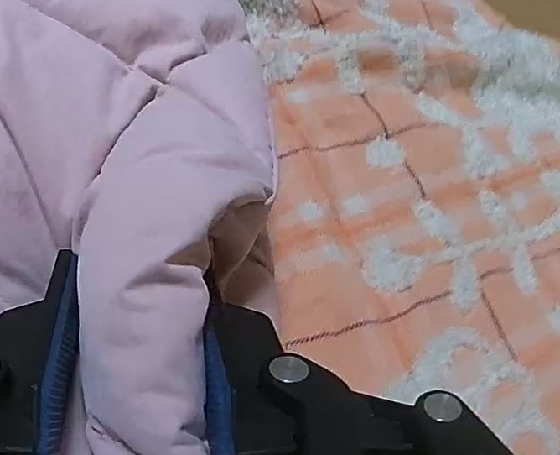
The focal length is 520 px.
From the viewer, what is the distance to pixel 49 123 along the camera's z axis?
100mm

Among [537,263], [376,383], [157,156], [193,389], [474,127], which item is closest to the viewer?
[193,389]

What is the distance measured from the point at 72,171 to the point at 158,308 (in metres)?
0.038

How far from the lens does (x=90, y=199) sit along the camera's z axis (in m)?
0.100

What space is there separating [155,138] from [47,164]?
0.024 metres

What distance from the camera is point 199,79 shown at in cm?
11.1

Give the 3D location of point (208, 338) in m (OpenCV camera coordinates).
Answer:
(-0.012, 0.019, 0.087)

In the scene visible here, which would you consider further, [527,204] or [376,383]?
[527,204]

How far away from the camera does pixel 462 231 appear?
7.66 inches

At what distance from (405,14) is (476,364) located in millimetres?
191

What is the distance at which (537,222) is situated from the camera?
205 millimetres

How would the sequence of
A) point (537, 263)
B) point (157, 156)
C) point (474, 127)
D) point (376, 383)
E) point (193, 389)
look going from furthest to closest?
point (474, 127) > point (537, 263) > point (376, 383) > point (157, 156) > point (193, 389)

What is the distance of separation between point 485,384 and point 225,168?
0.120 metres

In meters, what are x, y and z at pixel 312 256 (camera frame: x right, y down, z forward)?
(0.011, 0.010, 0.177)

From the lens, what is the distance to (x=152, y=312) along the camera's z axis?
0.275 ft

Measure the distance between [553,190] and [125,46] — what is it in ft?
0.652

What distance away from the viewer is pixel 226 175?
0.099 m

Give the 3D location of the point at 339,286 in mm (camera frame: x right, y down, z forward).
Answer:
(21, 20, 172)

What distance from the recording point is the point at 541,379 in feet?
0.533

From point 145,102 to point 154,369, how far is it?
60 millimetres

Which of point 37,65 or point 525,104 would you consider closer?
point 37,65

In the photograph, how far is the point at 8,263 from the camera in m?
0.096

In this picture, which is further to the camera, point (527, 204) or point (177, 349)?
point (527, 204)
